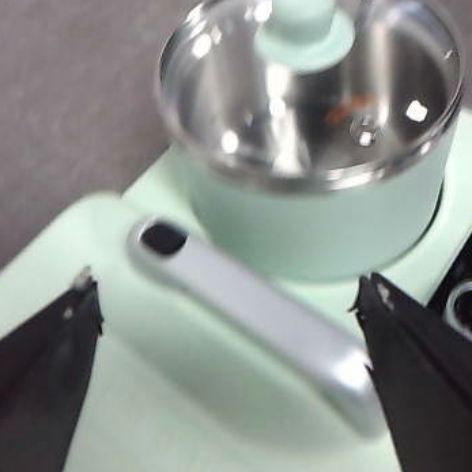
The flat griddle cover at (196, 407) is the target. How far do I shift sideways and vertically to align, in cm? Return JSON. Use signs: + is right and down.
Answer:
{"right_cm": -1.5, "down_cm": 13.0}
